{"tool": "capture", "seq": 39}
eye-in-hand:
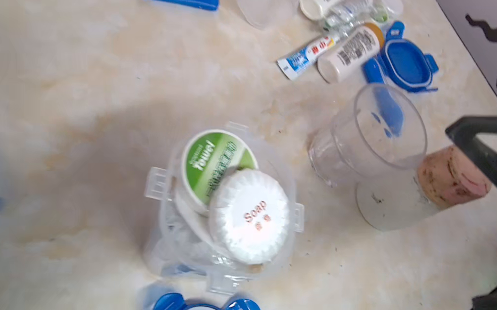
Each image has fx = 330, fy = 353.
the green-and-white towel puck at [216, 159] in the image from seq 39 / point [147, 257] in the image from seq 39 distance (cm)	14.6
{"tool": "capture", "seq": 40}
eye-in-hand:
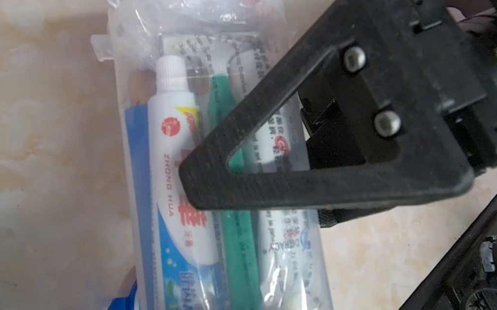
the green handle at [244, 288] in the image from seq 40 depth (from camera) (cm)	10.1
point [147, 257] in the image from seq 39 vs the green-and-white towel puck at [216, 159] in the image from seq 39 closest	green-and-white towel puck at [216, 159] in the image from seq 39
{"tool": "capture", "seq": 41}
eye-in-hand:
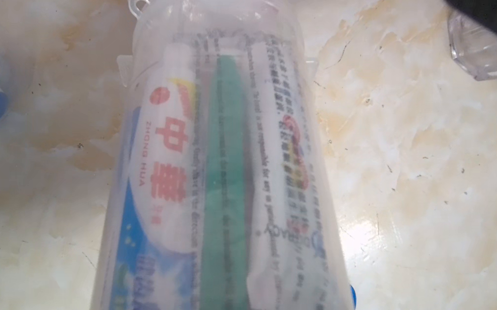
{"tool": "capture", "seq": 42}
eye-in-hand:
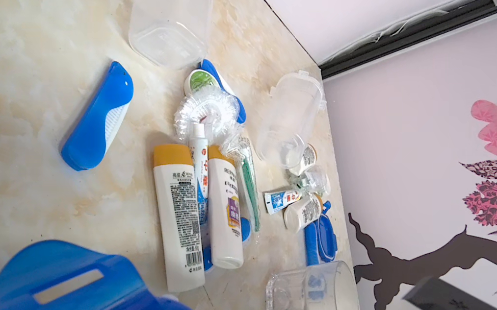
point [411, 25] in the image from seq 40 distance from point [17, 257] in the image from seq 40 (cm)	21.4
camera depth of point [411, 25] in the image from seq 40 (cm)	11.2
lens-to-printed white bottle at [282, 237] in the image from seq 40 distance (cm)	10.6
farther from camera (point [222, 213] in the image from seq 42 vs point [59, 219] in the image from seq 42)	point [222, 213] in the image from seq 42
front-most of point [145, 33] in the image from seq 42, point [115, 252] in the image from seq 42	point [115, 252] in the image from seq 42
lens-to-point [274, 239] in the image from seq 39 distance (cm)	17.3
